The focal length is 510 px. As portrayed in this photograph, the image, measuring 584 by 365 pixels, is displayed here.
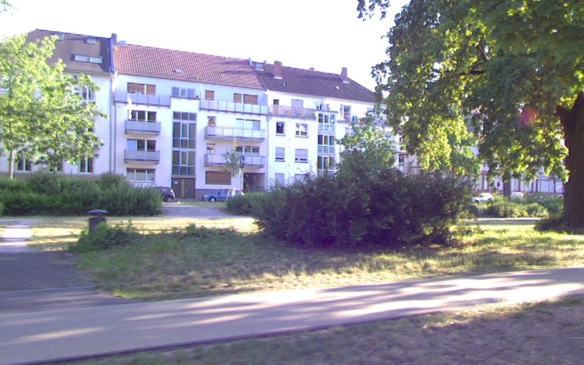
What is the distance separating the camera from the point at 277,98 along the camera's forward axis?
58.6 meters

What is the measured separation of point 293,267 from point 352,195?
1882 mm

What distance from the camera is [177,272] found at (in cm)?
742

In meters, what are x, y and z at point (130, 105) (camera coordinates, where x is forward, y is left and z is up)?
(51.07, 15.74, 7.17)

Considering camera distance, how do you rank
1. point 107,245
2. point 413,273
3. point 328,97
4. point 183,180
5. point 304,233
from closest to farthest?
point 413,273 < point 107,245 < point 304,233 < point 183,180 < point 328,97

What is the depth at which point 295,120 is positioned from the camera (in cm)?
5822

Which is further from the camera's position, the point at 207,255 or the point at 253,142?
the point at 253,142

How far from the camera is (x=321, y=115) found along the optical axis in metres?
59.7

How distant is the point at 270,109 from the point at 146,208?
31.6 meters

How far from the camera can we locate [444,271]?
8.20 metres

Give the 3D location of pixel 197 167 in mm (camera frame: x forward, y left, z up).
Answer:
(53557, 9748, 1409)

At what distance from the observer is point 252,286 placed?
22.5 ft

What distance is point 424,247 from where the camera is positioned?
10305mm

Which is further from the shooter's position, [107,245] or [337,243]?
[337,243]

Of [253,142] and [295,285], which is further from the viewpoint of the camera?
[253,142]

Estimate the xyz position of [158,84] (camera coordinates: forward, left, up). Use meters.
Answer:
(53.15, 13.52, 9.56)

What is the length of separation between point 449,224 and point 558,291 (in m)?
4.84

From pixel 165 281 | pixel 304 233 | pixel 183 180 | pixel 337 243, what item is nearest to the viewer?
pixel 165 281

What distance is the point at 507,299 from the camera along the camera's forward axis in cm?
613

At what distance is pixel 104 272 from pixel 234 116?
48988mm

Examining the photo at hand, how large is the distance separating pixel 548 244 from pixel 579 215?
6647 mm

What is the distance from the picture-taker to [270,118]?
56742 millimetres

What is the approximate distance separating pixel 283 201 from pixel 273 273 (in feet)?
6.64
